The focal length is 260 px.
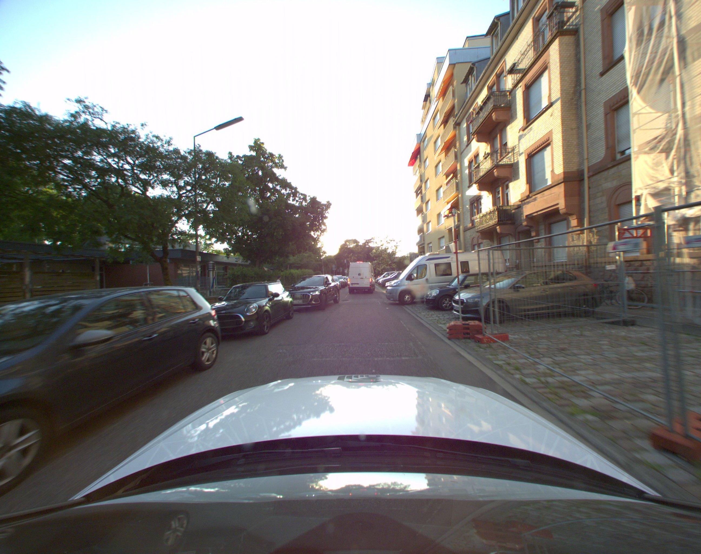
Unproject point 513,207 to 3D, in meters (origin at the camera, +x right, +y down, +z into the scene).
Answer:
(9.16, -3.89, 15.18)

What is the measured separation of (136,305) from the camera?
335 centimetres

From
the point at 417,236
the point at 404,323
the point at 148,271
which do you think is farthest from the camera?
the point at 417,236

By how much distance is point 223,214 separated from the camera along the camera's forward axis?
12.0m

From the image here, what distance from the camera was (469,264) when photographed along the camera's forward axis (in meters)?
13.0

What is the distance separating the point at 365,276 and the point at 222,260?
15224 millimetres

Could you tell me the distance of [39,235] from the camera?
9126 mm

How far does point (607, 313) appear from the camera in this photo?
663 centimetres

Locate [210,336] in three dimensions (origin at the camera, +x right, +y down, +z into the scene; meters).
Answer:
(-2.58, 1.07, 4.66)

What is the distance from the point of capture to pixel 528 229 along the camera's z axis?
15029 millimetres

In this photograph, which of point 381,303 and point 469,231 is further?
point 469,231

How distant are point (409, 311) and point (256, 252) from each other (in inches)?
668

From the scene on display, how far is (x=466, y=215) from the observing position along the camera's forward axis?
22.2 metres

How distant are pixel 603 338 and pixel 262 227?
2029cm

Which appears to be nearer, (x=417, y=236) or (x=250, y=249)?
(x=250, y=249)

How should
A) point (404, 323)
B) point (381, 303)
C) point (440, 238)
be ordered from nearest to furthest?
point (404, 323) → point (381, 303) → point (440, 238)

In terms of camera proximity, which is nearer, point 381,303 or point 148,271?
point 381,303

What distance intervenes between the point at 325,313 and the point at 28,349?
8385 mm

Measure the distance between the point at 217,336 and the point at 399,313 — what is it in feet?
21.7

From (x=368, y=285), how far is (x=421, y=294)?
8385mm

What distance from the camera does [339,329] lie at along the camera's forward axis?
7.15m

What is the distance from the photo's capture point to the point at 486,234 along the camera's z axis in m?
17.7

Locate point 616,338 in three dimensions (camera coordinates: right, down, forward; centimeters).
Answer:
(514, 122, 516)
